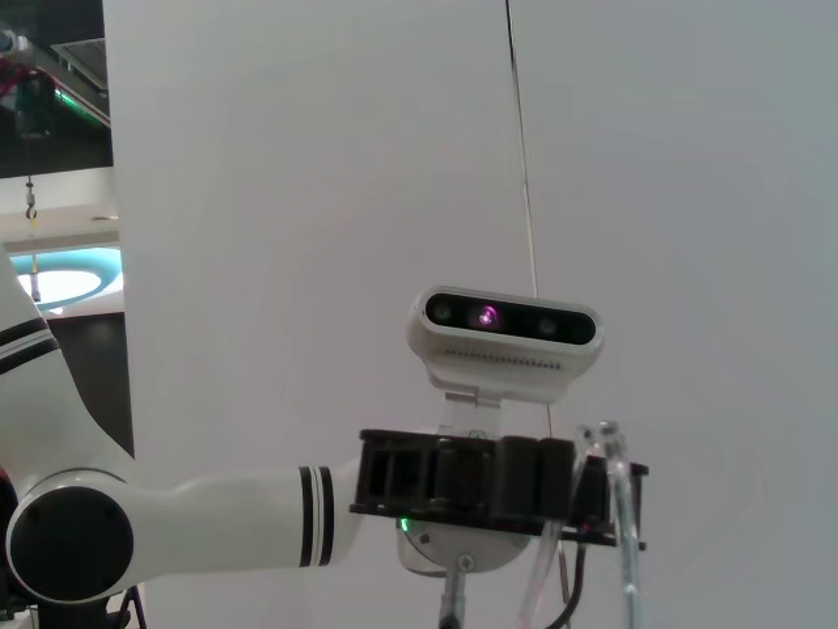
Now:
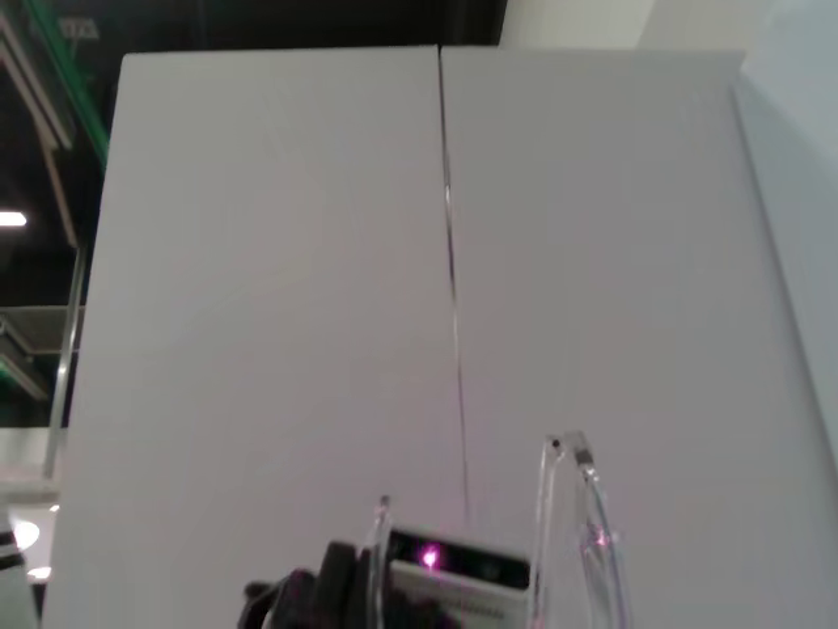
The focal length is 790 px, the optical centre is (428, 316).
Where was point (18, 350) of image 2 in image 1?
[91, 86]
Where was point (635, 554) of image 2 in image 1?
[708, 264]
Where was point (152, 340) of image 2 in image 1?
[176, 76]
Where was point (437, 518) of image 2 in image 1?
[496, 243]
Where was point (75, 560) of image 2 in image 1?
[146, 307]
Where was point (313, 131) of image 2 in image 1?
out of view
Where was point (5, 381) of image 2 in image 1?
[87, 120]
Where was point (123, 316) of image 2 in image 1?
[141, 52]
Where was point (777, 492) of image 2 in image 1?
out of view
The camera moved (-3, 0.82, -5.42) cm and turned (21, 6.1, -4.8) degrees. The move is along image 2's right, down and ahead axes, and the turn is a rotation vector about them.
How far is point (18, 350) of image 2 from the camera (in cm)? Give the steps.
Same point in image 1: (91, 86)
Lens distortion: small
With the camera's turn undone = (91, 86) rotated by (-21, -6.1, 4.8) degrees = (13, 347)
Shift in x = 13 − 18 = -5 px, too small to triangulate
Estimated depth ≈ 509.8 cm
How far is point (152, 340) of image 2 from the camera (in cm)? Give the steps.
Same point in image 1: (176, 76)
Lens distortion: small
With the camera's turn undone = (176, 76) rotated by (-21, -6.1, 4.8) degrees = (102, 346)
Shift in x = 102 − 152 = -50 px
Pixels from centre = 102 − 428 = -326 px
Depth = (focal length × move right − pixels from centre × move ahead) ÷ shift = (790 × (-3) − (-326) × (-5.42)) ÷ (-50) = (-2370 − 1766.92) ÷ (-50) = -4136.92 ÷ (-50) = 82.7 cm
